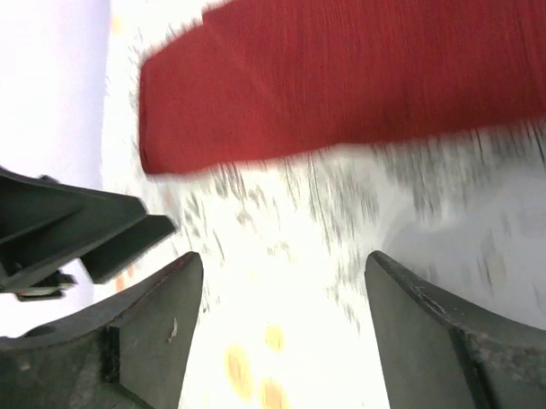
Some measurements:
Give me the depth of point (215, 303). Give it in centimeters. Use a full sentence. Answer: The depth of point (215, 303) is 27.4 cm.
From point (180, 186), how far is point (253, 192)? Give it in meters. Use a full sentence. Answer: The distance separating point (180, 186) and point (253, 192) is roughly 0.107 m.
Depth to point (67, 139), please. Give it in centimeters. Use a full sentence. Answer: The distance from the camera to point (67, 139) is 53.8 cm.
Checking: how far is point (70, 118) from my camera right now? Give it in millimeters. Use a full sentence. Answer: In camera coordinates, point (70, 118) has a depth of 530 mm.
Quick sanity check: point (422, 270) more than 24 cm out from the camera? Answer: nope
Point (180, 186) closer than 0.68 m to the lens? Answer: yep
